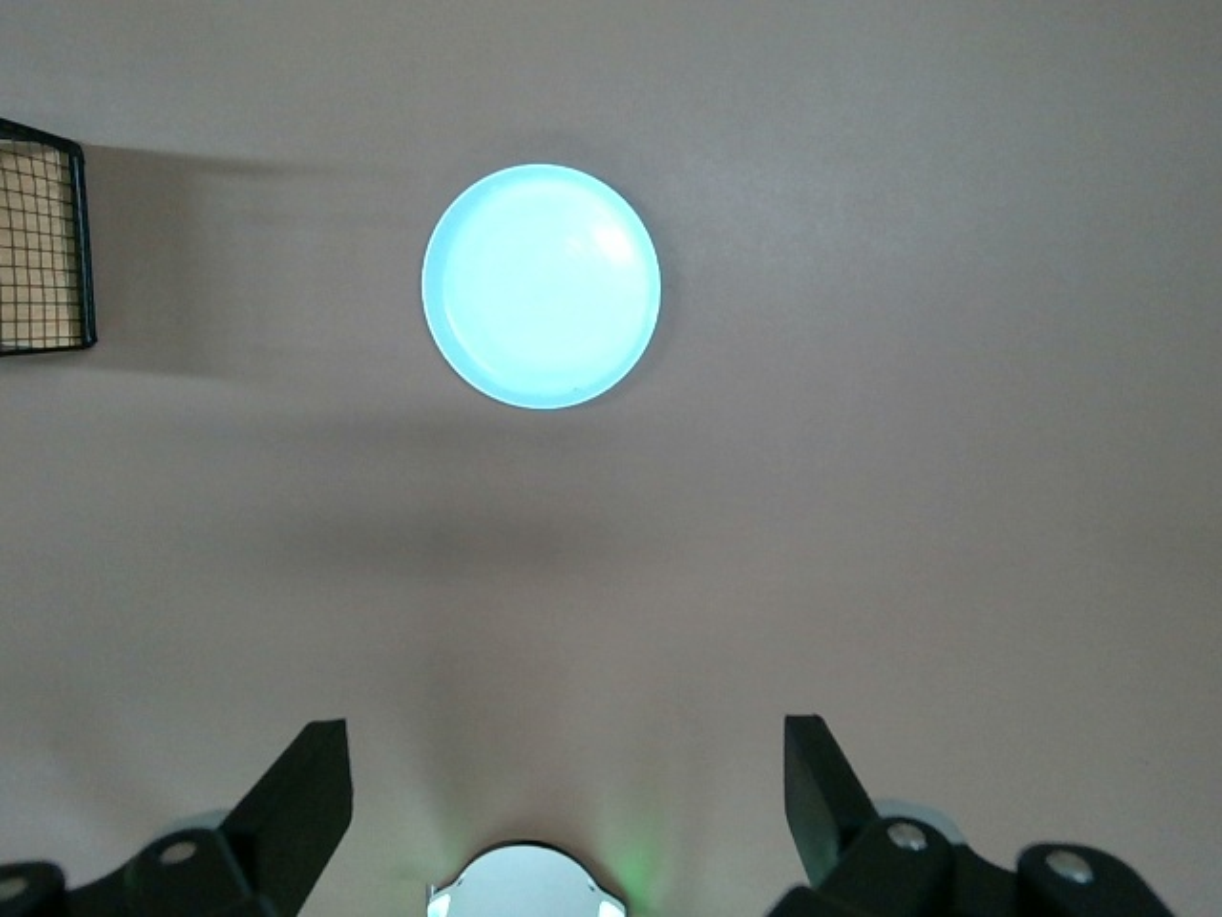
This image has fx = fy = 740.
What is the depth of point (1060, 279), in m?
0.573
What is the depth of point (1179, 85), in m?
0.541
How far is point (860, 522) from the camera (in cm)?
62.0
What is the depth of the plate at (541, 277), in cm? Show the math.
Real span ~ 18.3 cm
Opposite edges: (541, 165), (541, 407)
Apparent span = 407 - 165 = 242 px
Depth = focal length * real span / apparent span = 740 * 18.3 / 242 = 56.0 cm
